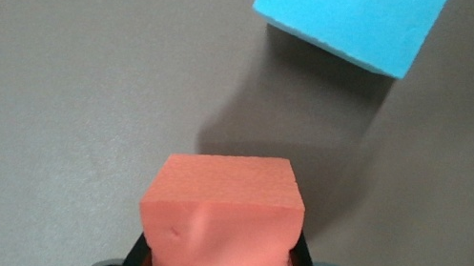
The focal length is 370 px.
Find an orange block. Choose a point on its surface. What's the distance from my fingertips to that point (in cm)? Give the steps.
Where the fingertips would meet: at (223, 254), depth ≈ 16.4 cm
Orange block: at (223, 215), depth ≈ 12.9 cm
Forward = object depth - fingertip depth = 12.9 - 16.4 = -3.5 cm
Right of the fingertips ≈ 0.2 cm
Down from the fingertips ≈ -2.7 cm
Total distance = √(forward² + right² + down²) = √((-3.5)² + 0.2² + (-2.7)²) = 4.4 cm
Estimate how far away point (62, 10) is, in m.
0.190
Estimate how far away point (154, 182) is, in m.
0.142
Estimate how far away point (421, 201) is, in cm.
20.0
